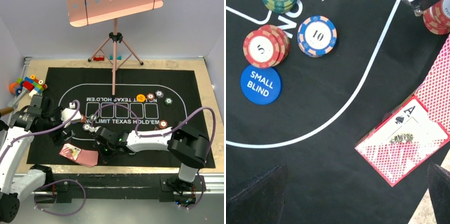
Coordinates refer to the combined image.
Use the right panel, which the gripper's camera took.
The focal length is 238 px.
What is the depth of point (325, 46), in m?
0.25
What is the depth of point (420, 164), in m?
0.29
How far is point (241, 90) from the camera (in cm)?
28.3
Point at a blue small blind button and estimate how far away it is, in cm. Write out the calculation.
Pixel: (260, 84)
Opposite edges: (240, 83), (281, 87)
Size in the image = √((281 - 240)² + (87 - 83)²) = 41 px
Actual size ≈ 4.9 cm
Depth = focal length · actual size / size in the image = 238 · 4.9 / 41 = 28.4 cm
